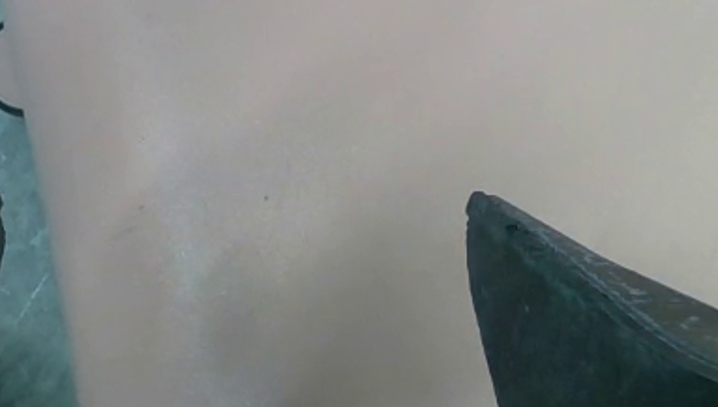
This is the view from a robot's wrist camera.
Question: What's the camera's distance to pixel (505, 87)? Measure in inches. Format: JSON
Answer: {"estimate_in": 8.9}

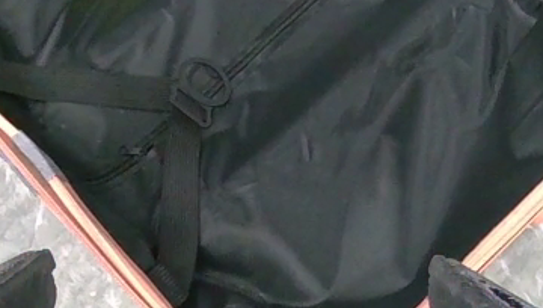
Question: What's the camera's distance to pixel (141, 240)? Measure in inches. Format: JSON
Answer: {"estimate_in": 14.1}

